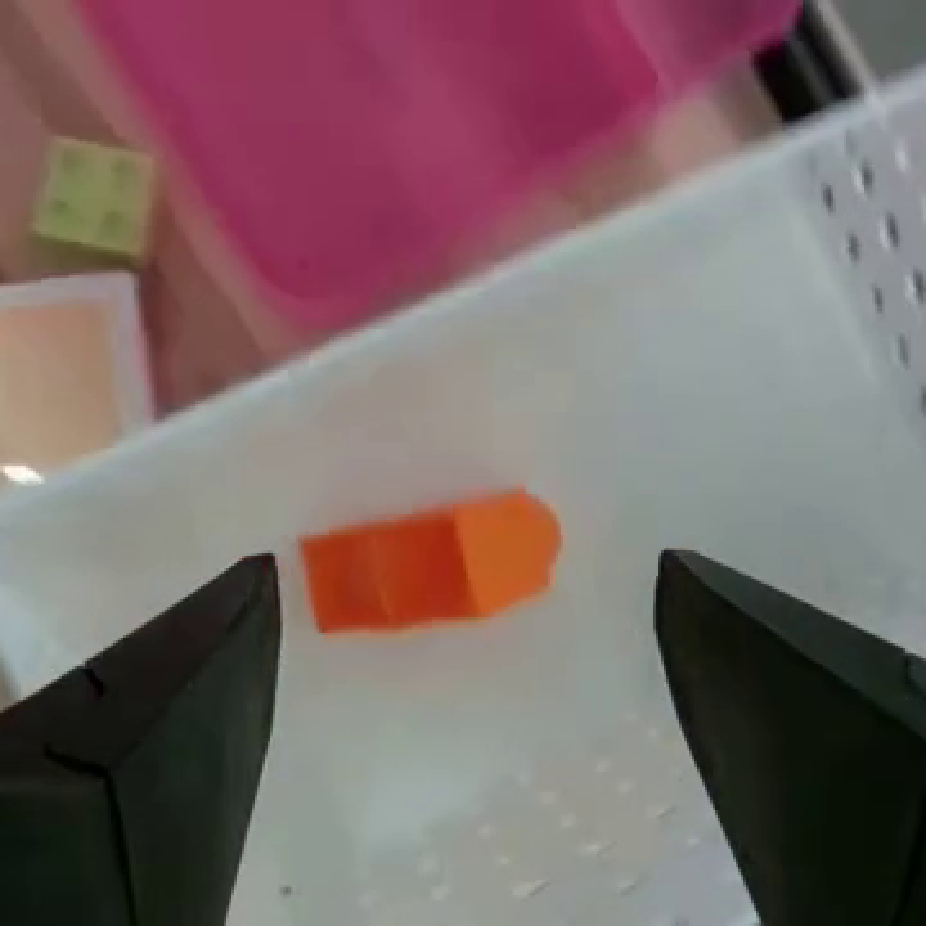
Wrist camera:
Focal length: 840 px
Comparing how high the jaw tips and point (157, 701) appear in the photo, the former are higher.
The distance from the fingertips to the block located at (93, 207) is 8 in.
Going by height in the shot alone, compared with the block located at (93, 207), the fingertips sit lower.
